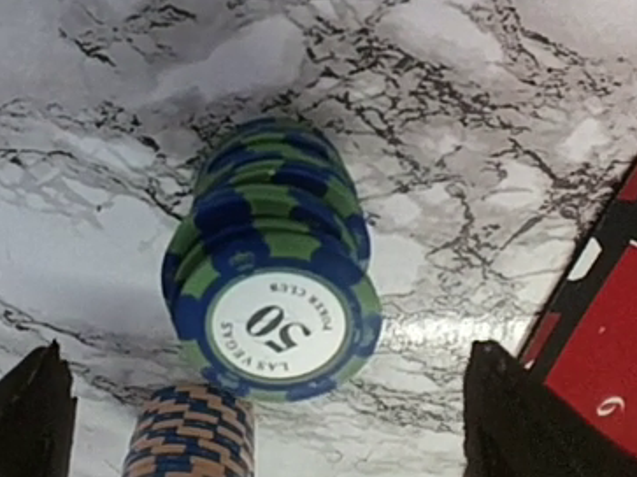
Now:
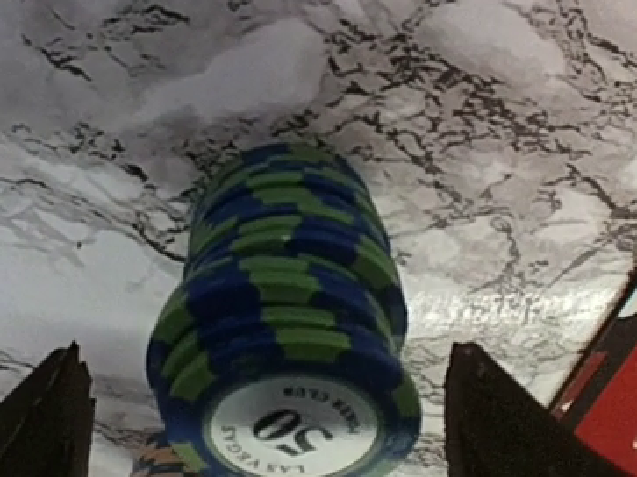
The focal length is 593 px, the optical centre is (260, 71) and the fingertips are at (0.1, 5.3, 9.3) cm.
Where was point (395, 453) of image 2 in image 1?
[362, 349]
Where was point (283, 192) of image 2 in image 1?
[270, 145]
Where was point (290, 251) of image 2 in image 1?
[275, 182]
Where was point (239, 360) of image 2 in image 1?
[236, 258]
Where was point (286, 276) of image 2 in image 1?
[272, 195]
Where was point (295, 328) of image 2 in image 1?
[278, 233]
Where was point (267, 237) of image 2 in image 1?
[257, 173]
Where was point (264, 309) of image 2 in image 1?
[254, 220]
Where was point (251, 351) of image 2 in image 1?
[245, 251]
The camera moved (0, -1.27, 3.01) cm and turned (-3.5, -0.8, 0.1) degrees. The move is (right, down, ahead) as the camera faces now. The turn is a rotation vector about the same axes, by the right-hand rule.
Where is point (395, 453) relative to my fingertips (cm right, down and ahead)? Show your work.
Match in image 1: (362, 349)
Lens distortion: too large to triangulate
Depth ≈ 8.0 cm
Right of the camera ≈ 2.2 cm
Down from the camera ≈ 6.1 cm
From the fingertips = (right, down, depth) - fingertips = (2.2, 6.1, 8.0) - (0.1, 5.3, 9.3) = (2.1, 0.8, -1.3) cm
Is that point where the fingertips would close? maybe
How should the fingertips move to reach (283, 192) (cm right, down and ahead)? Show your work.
Match in image 1: (270, 145)
Lens distortion: small
Without the rotation = (270, 145) rotated by (3.5, 0.8, -0.1) degrees = (278, 108)
Disparity in y = 108 - 192 = -84 px
Pixels from centre = 108 - 71 = 37 px
Depth = (focal length × move down - pixels from centre × move ahead) / disparity = (593 × (-1.27) - 37 × 3.01) / (-84) = (-753.11 - 111.37) / (-84) = -864.48 / (-84) = 10.3 cm
Right of the camera = (x - centre x) × depth / focal length = (283 - 260) × 10.3 / 593 = 0.4 cm
Down from the camera = (y - centre y) × depth / focal length = (192 - 71) × 10.3 / 593 = 2.1 cm
From the fingertips = (right, down, depth) - fingertips = (0.4, 2.1, 10.3) - (0.1, 5.3, 9.3) = (0.3, -3.2, 1.0) cm
Is that point where the fingertips would close? no
